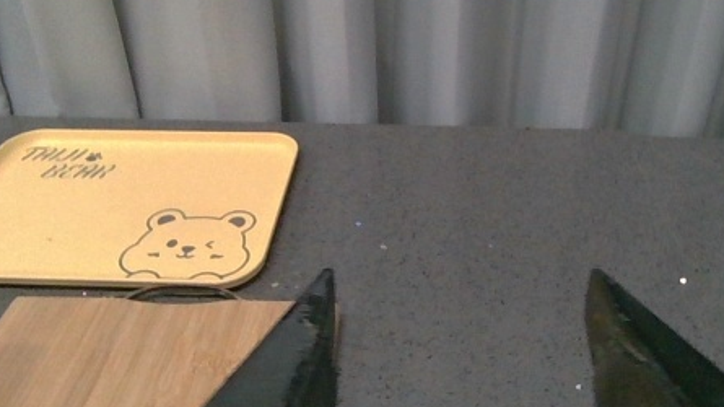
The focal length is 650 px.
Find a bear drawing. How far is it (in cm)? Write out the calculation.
Location: (183, 246)
Endpoints: (134, 242), (245, 245)
Size in pixels = sqrt((245 - 134)**2 + (245 - 242)**2) = 111 px
Real size ~ 9.5 cm
Distance = focal length * real size / size in pixels = 650 * 9.5 / 111 = 55.6 cm
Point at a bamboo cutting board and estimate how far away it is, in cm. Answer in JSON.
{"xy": [77, 388], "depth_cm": 40.6}
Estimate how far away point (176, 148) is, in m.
0.686
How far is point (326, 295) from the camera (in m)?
0.097
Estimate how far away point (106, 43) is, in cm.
69.6
